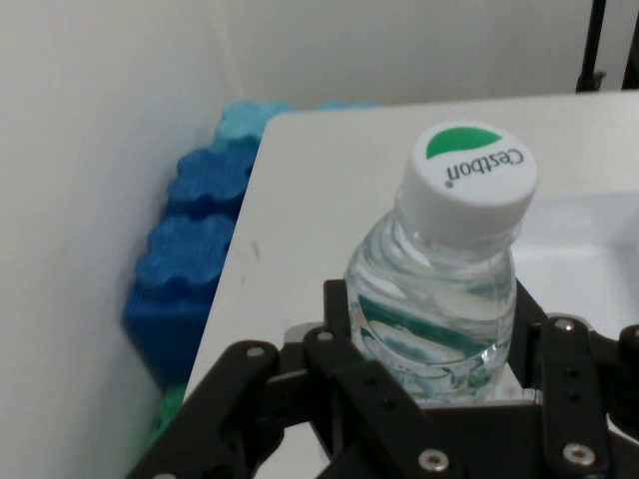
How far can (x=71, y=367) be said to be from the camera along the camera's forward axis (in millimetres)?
637

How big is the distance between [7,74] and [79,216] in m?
0.17

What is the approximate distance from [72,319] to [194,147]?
0.45 metres

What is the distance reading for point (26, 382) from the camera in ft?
1.86

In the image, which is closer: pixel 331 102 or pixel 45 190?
pixel 45 190

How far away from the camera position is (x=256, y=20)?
1204 millimetres

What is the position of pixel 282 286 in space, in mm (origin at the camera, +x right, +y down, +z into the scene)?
(-40, 50, 627)

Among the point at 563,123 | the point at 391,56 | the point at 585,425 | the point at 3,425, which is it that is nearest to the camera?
the point at 585,425

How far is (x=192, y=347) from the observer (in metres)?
0.75

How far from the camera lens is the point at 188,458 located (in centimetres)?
10.3

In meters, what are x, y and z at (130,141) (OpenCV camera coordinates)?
(-0.247, -0.127, 0.791)

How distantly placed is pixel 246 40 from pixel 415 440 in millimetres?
1224

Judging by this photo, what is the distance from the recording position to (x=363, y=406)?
4.21 inches

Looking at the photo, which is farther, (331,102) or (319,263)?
(331,102)

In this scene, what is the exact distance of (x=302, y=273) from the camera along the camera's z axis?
637 mm

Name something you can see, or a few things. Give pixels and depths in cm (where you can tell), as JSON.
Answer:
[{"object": "blue foam blocks", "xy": [191, 259], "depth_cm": 74.3}, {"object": "water bottle", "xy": [439, 309]}]

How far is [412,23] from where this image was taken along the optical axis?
3.903ft

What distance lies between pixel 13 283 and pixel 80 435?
0.19m
